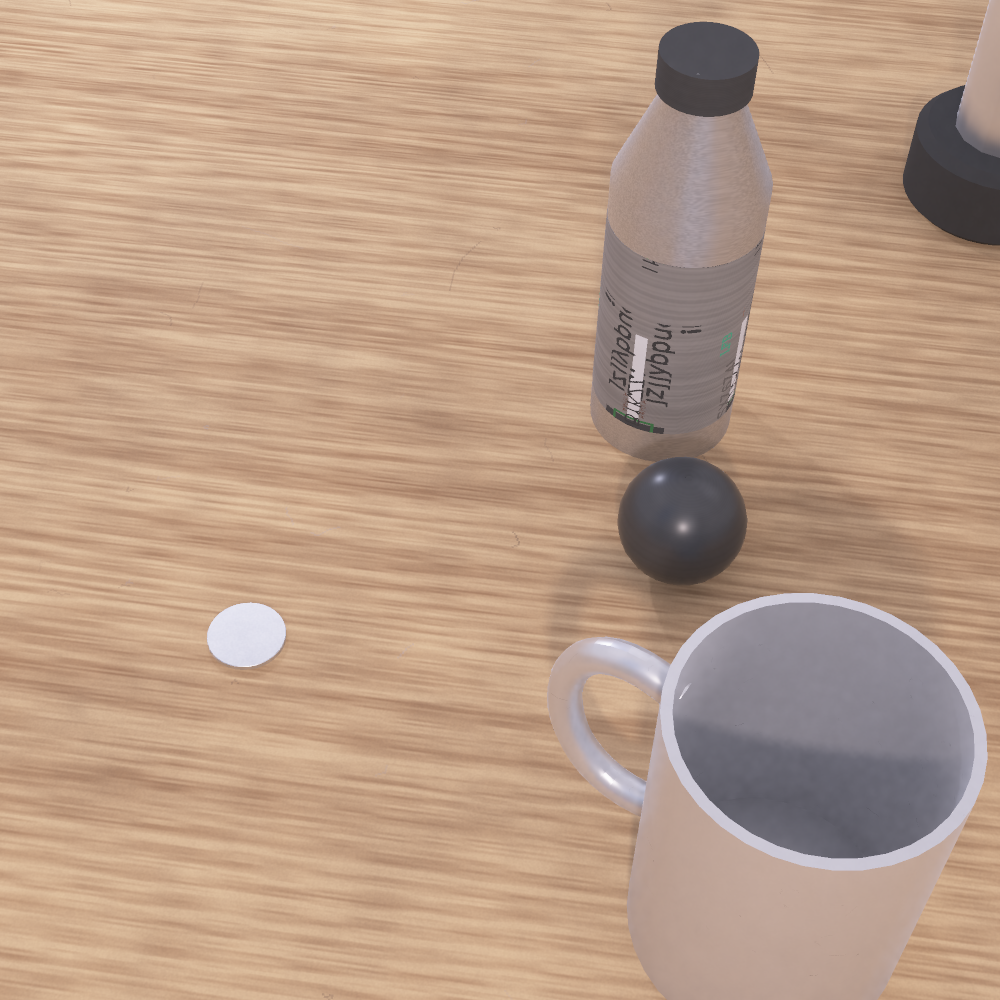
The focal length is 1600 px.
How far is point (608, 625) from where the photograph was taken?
529mm

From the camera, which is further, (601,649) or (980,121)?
(980,121)

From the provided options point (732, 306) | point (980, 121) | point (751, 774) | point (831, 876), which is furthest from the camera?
point (980, 121)

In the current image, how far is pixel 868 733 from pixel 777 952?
7.3 centimetres

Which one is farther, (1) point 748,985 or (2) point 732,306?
(2) point 732,306

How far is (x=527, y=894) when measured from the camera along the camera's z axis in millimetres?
465

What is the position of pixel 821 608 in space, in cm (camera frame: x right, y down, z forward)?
(8.2, 2.8, 40.9)

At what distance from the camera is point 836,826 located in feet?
1.564

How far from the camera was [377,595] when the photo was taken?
53.5 cm

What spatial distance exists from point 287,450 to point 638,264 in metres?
0.149

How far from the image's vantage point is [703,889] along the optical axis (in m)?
0.390

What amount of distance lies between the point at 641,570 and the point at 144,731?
0.552ft

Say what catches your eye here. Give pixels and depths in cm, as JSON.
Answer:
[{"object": "ball", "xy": [682, 521], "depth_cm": 50.9}, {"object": "coin", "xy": [246, 636], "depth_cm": 52.1}]

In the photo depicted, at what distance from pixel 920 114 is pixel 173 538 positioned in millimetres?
353

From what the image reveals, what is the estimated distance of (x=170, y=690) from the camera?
50.9 centimetres

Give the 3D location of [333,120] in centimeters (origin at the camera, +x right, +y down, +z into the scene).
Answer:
(-7.3, -16.7, 70.4)

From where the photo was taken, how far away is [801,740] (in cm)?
45.6

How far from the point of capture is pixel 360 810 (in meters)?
0.482
